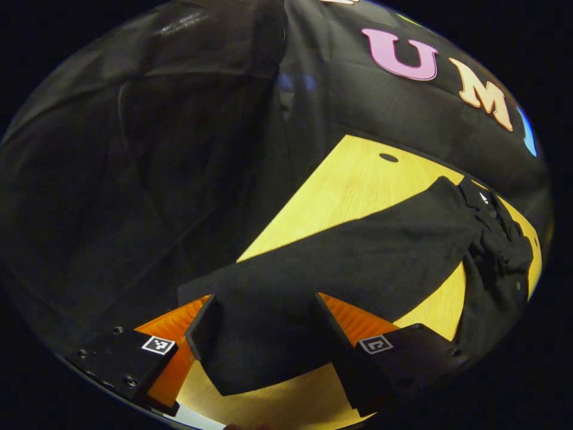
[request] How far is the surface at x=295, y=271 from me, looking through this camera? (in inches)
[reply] The surface at x=295, y=271 sits about 6.6 inches away.
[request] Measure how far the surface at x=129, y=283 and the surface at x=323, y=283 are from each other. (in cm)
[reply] My estimate is 30.8 centimeters.
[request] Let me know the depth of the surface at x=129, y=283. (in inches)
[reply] Approximately 8.5 inches.
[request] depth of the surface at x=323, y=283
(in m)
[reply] Estimated at 0.159 meters.
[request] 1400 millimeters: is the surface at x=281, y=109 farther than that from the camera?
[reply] no
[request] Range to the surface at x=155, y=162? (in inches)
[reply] I'd say 9.2 inches.
